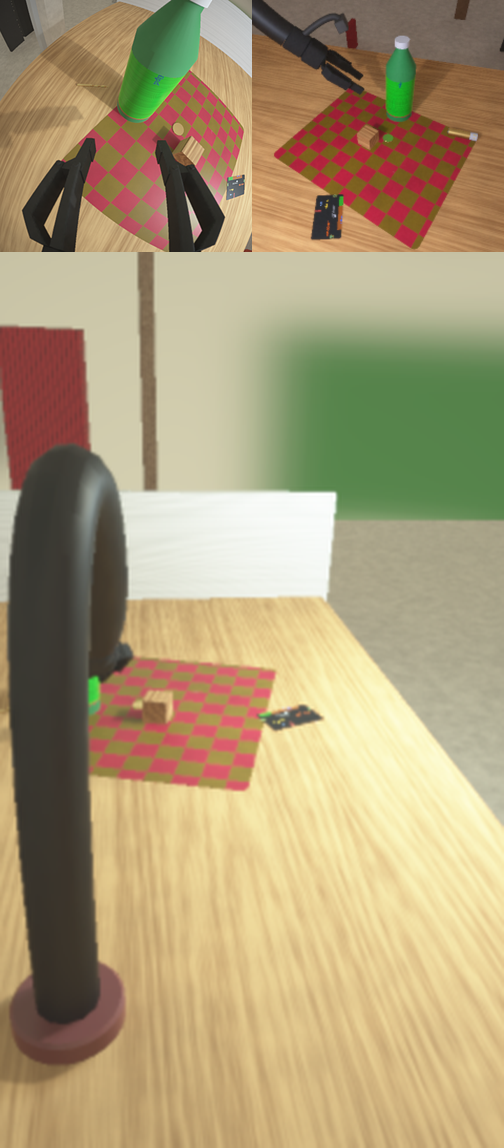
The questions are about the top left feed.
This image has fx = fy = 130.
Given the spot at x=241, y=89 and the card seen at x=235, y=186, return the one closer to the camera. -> Of the spot at x=241, y=89 and the card seen at x=235, y=186, the camera is closer to the card seen at x=235, y=186.
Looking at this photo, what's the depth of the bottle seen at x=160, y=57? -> The bottle seen at x=160, y=57 has a depth from the camera of 97 mm.
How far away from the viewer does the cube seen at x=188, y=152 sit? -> The distance between the lens and the cube seen at x=188, y=152 is 192 mm.
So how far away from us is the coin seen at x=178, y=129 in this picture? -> The picture puts the coin seen at x=178, y=129 at a depth of 239 mm.
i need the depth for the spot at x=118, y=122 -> The spot at x=118, y=122 appears at a camera distance of 225 mm.
